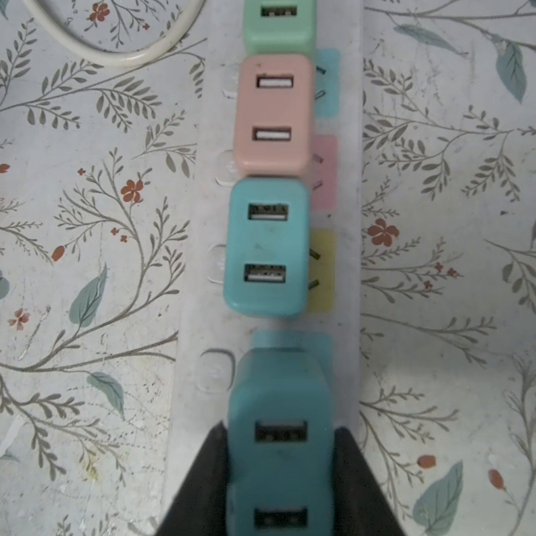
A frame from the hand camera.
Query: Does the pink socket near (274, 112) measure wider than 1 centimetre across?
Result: yes
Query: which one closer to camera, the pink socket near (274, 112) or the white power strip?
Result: the pink socket
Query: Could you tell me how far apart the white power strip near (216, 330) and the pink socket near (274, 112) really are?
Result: 8.6 centimetres
